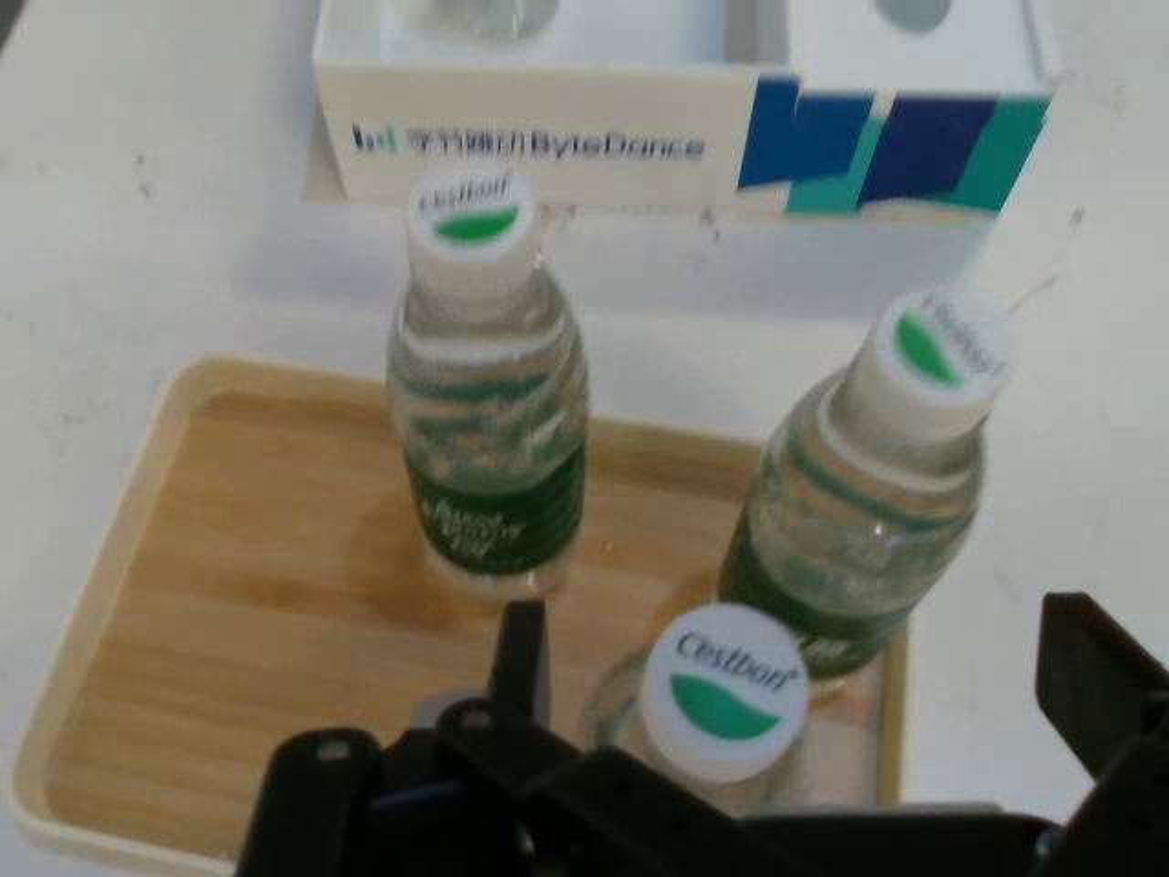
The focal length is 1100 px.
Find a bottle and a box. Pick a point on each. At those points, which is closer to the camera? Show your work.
Bottle: at (484, 373), depth ≈ 29.1 cm
Box: at (850, 108), depth ≈ 44.9 cm
Compare the depths: 29.1 < 44.9
Closer to the camera: bottle
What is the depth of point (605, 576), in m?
0.423
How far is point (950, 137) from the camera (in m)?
0.461
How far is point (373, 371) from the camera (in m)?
0.470
